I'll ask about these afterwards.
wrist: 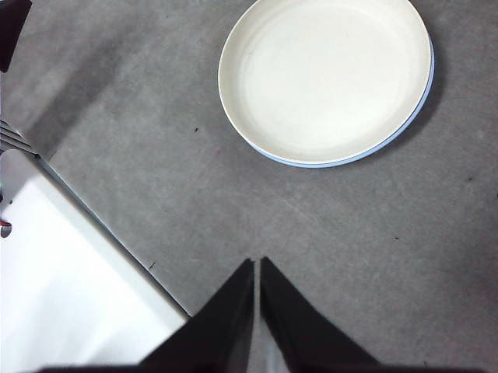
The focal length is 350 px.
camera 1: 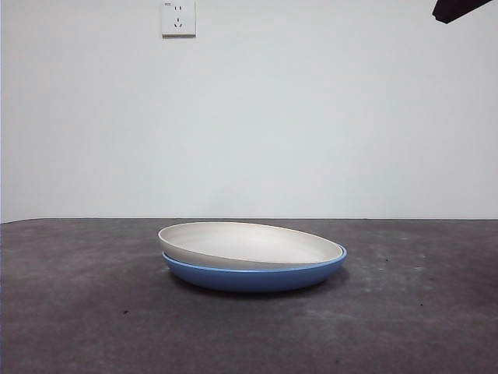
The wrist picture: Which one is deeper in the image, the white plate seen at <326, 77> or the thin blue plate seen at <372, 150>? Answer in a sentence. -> Of the thin blue plate seen at <372, 150> and the white plate seen at <326, 77>, the one farther from the camera is the white plate.
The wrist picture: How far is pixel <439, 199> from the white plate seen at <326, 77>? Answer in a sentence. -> The actual distance between pixel <439, 199> and the white plate seen at <326, 77> is close to 162 mm.
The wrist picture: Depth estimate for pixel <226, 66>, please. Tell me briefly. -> The scene depth at pixel <226, 66> is 387 mm.
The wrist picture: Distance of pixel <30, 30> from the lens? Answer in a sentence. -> Relative to the camera, pixel <30, 30> sits at a depth of 557 mm.
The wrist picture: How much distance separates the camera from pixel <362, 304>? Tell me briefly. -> Pixel <362, 304> is at a depth of 298 mm.
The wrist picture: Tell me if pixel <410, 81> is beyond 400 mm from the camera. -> no
